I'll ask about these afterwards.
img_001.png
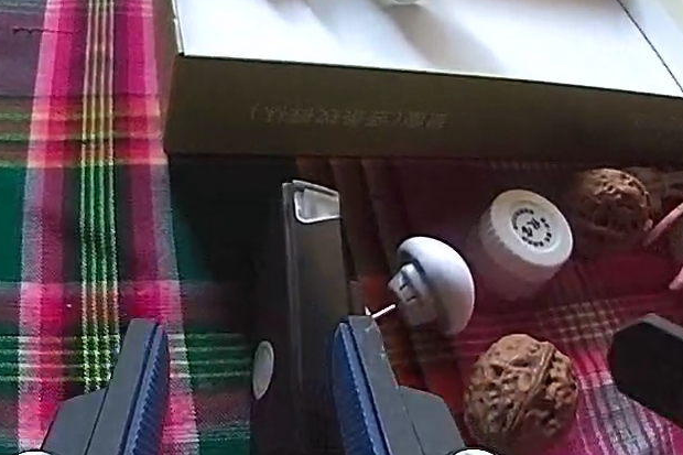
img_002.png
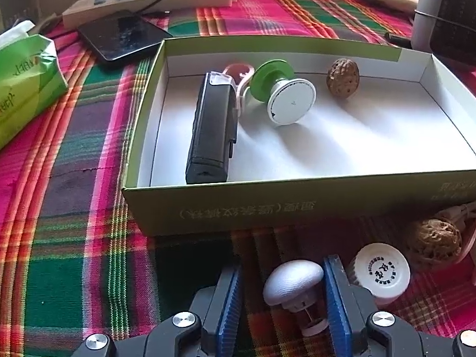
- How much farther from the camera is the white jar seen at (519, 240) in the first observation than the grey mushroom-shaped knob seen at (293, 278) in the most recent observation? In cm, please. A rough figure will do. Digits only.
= 6
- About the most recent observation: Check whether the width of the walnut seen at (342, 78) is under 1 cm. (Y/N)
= N
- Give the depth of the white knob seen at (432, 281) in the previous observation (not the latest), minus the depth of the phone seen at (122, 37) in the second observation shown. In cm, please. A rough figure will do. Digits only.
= -9
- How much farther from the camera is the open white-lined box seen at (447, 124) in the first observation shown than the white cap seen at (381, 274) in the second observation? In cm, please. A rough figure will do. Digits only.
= 8
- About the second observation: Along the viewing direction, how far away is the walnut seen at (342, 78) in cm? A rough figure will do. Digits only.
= 20
